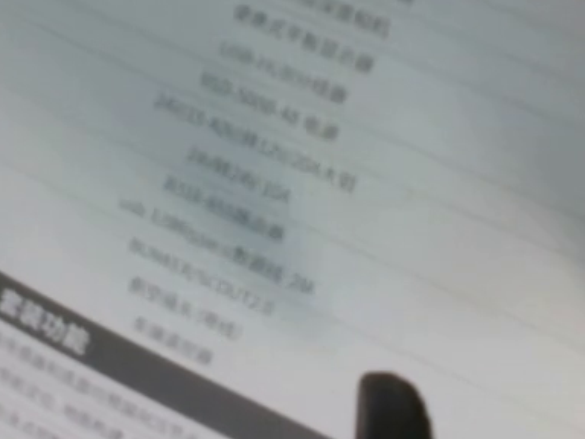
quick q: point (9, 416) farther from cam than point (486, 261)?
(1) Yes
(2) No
1
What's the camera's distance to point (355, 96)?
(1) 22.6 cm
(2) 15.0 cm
2
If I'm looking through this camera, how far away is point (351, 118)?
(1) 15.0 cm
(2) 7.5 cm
1
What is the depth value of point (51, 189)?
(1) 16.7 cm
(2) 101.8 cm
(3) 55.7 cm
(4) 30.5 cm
1
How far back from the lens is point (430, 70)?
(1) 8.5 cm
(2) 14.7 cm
2
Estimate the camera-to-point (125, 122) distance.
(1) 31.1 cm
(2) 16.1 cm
2
